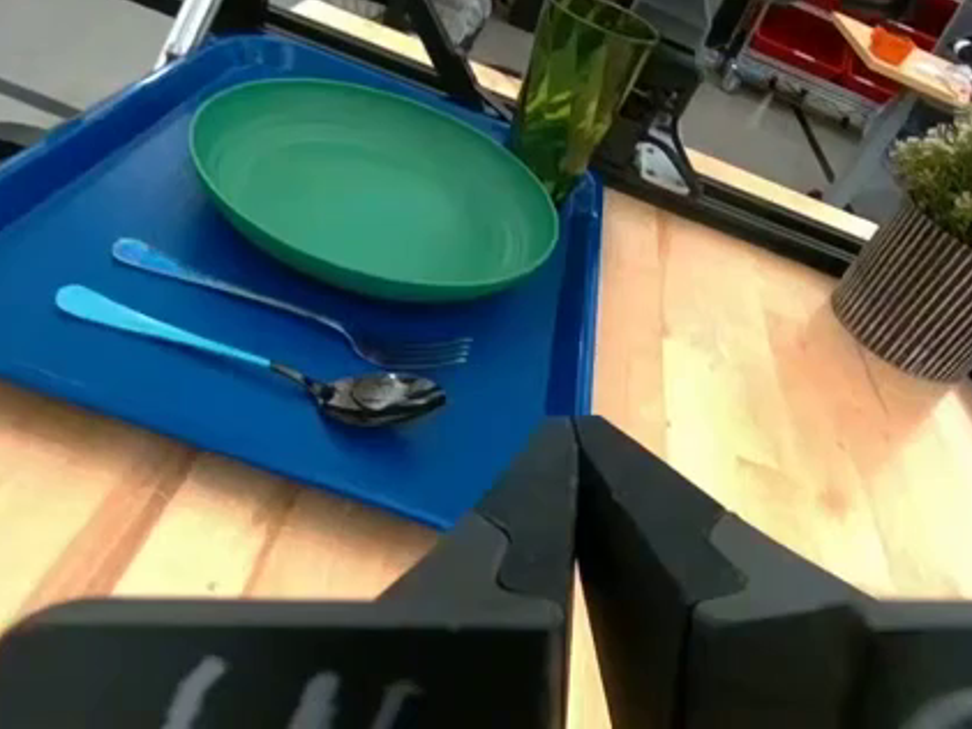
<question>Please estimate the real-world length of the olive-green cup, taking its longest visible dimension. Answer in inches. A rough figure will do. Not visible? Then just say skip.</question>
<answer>approx. 5 inches</answer>
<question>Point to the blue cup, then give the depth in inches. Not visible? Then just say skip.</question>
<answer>skip</answer>
